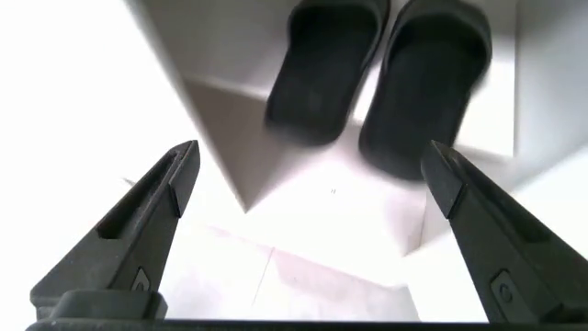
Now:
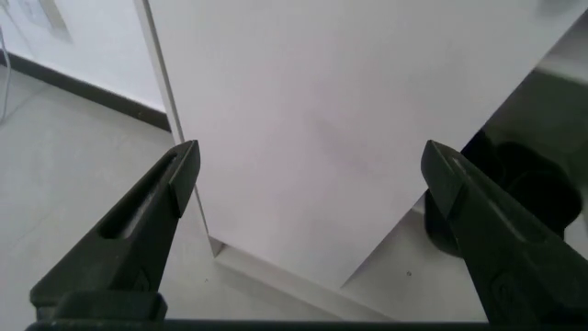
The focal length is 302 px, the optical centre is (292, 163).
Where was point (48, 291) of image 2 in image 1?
on the gripper
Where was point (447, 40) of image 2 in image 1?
out of view
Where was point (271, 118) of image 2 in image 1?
out of view
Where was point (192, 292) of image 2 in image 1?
hidden
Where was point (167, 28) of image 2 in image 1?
out of view
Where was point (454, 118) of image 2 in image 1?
out of view
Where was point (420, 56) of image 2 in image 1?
out of view
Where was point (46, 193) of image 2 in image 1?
out of view
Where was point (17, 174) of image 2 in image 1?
out of view
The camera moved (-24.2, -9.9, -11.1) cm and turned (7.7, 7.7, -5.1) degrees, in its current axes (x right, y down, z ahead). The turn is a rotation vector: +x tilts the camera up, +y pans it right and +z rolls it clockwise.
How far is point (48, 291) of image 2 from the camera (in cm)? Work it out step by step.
Same point in image 1: it moves with the camera, so can't triangulate
Depth ≈ 6.8 cm
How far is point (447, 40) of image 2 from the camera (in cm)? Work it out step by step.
Same point in image 1: out of view, so can't triangulate
Depth ≈ 19.5 cm
